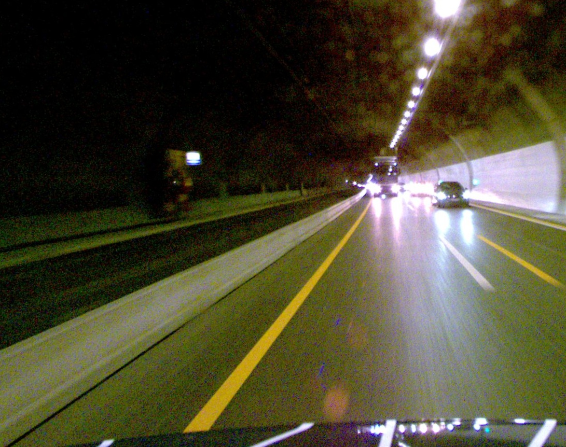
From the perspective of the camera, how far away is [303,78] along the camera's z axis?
87.3 feet

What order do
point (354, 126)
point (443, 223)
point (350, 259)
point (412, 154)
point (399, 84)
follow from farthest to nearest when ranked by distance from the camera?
point (412, 154) > point (354, 126) > point (399, 84) > point (443, 223) > point (350, 259)

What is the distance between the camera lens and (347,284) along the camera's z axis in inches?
303

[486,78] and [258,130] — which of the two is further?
[258,130]

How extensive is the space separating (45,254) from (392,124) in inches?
1657

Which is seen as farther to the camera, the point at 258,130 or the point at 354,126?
the point at 354,126

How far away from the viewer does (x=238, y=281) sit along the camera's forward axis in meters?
7.60

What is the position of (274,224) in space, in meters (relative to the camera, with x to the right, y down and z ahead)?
(-0.15, 0.00, 19.94)

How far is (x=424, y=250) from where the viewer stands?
418 inches

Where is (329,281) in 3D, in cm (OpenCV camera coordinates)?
(83, 98, 806)

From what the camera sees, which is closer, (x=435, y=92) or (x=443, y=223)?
(x=443, y=223)

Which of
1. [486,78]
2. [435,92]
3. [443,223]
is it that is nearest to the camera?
[443,223]

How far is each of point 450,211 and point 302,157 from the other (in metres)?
30.8

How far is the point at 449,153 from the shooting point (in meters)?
42.9

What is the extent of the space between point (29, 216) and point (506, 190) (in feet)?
73.3

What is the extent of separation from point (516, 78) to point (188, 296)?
50.9ft

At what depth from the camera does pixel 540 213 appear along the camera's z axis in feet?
60.1

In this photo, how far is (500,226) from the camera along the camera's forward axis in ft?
47.7

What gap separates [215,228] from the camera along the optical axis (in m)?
19.4

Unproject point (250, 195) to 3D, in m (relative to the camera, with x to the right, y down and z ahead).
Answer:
(-1.92, -2.00, 34.78)

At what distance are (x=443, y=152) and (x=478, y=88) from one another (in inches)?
991

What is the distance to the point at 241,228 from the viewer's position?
1873cm

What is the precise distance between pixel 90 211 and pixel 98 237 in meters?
1.07
